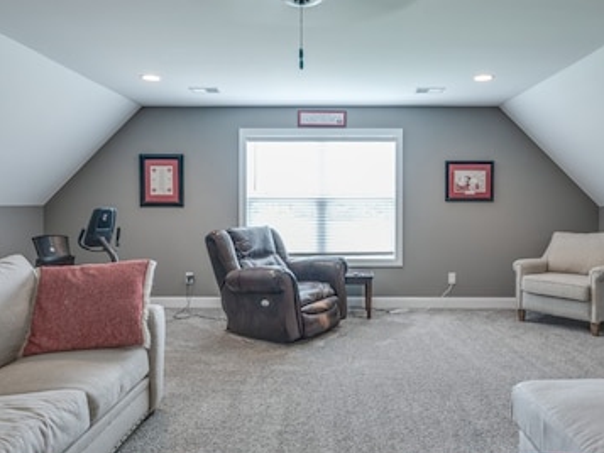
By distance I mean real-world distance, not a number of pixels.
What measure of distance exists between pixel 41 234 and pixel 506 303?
207 inches

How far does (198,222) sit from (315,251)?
4.40 ft

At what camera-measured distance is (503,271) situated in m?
4.83

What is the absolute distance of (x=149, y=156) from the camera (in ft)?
16.6

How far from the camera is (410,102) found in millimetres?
4660

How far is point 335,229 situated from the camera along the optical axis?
5060mm

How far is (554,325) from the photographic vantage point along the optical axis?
4.10 metres

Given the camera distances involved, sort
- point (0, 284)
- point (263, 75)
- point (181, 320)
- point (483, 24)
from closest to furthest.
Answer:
point (0, 284), point (483, 24), point (263, 75), point (181, 320)

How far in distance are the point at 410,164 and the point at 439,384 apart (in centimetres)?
271

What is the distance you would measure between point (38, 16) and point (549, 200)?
15.9 feet

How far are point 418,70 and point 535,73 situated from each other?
0.99 meters

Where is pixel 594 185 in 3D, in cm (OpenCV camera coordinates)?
(308, -44, 445)

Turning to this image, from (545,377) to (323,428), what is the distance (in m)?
1.62

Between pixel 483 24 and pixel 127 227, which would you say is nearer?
pixel 483 24

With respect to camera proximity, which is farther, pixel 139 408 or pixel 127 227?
pixel 127 227

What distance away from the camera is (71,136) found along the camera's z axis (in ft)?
14.8

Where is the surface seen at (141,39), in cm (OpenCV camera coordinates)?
(-107, -126, 306)

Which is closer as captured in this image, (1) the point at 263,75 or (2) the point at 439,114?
(1) the point at 263,75

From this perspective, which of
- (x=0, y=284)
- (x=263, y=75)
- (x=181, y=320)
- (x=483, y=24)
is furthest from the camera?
(x=181, y=320)

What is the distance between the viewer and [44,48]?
3263 mm

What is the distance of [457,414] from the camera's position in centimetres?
239

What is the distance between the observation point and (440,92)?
4.23 meters

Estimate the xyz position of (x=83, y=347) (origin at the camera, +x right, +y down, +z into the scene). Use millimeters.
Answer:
(-1021, 568, 2213)
